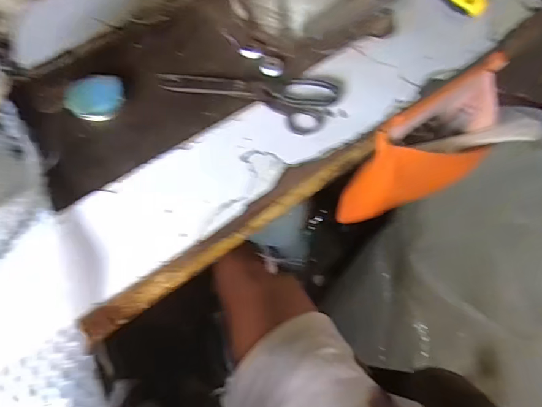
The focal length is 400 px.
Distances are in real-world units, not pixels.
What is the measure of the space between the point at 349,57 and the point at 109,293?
34.3 centimetres

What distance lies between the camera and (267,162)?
0.39 meters

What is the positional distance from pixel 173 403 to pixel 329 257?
0.51 m

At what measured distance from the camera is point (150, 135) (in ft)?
1.31

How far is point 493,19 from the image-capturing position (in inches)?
18.80

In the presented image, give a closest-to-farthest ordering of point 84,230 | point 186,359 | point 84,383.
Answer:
point 84,383 < point 84,230 < point 186,359

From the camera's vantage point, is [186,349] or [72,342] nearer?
[72,342]

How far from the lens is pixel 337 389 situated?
447 millimetres

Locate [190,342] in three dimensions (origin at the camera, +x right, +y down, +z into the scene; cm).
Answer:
(-18.7, 32.3, 92.1)

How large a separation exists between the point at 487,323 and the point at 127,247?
81.4cm

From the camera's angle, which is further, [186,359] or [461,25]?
[186,359]

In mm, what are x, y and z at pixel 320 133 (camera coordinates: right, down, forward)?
(51, -71, 401)

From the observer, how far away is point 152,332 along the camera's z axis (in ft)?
3.02

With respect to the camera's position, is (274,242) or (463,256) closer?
(274,242)

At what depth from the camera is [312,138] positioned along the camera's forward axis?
0.40 meters

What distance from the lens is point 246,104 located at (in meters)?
0.42

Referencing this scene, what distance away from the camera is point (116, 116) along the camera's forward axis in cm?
40.7

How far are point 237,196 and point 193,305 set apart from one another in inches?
24.79

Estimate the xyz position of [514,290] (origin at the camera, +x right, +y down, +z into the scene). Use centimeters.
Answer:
(62.3, 22.2, 101.3)

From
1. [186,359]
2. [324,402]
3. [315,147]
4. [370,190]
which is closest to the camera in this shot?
[315,147]

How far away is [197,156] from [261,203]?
3.11 inches

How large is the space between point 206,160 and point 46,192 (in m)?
0.15

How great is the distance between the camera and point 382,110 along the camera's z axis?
41.5 cm
